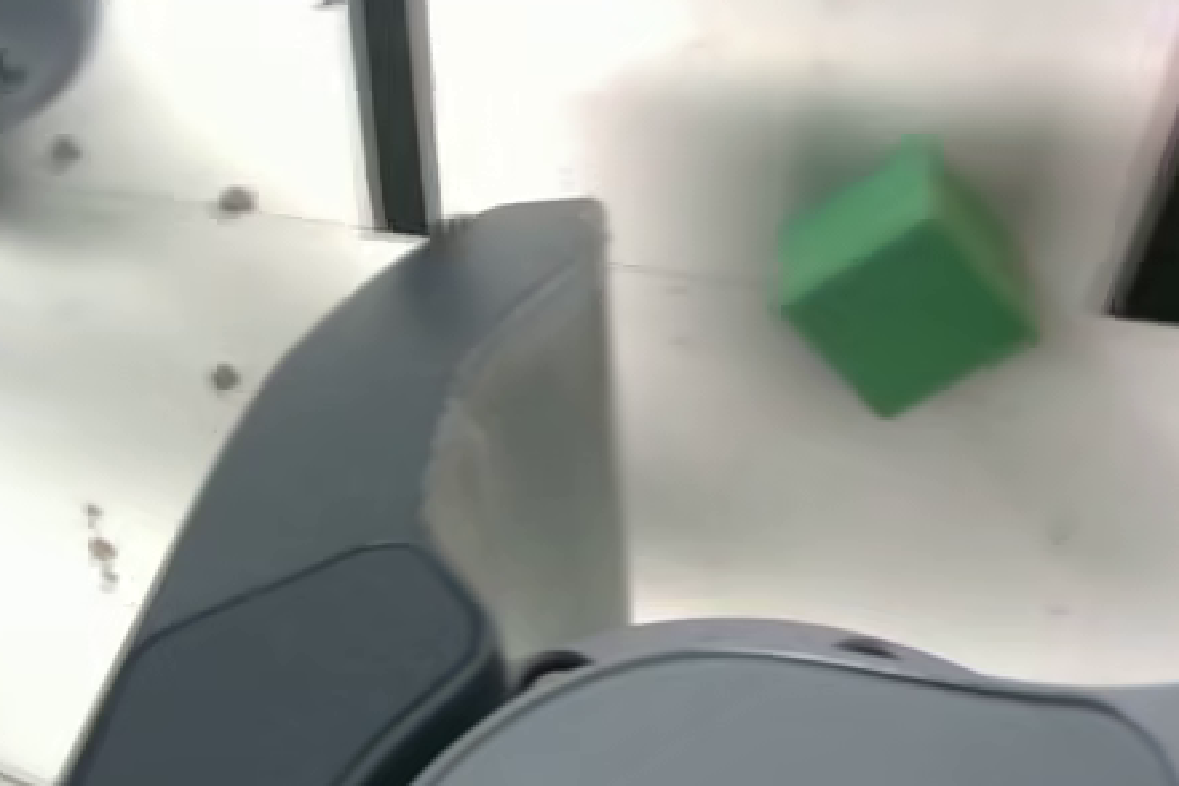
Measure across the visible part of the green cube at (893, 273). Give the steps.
True span ≈ 5.0 cm
Edge pixels: (838, 194), (963, 374)
Span in pixels = √((963 - 838)² + (374 - 194)²) = 219 px
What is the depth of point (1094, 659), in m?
0.323
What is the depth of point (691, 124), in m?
0.249
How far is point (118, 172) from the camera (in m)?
0.290
